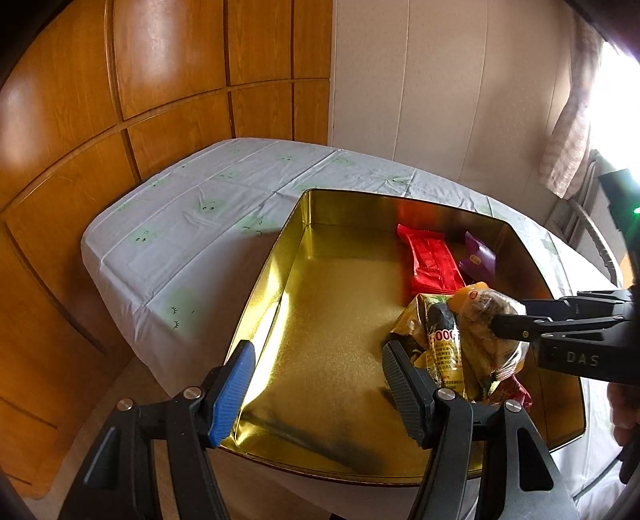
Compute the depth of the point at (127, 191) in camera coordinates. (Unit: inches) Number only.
17.9
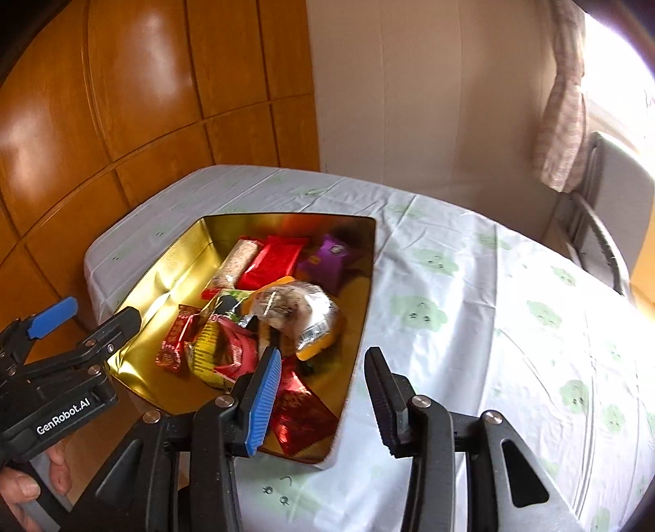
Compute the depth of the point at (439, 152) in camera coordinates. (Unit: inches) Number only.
40.7
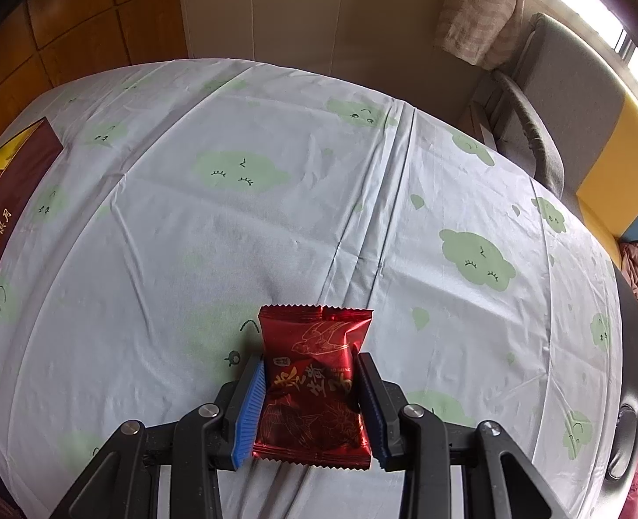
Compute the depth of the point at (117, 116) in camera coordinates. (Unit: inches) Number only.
8.1
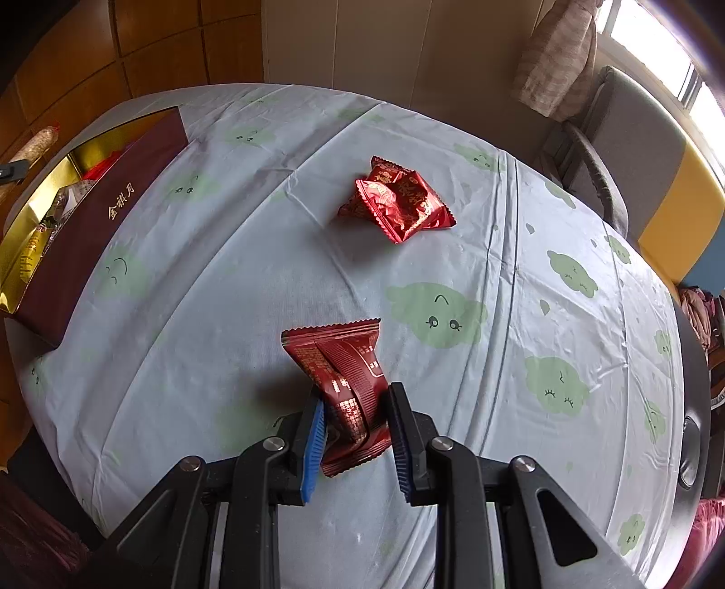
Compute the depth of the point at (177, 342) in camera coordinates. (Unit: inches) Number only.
5.4
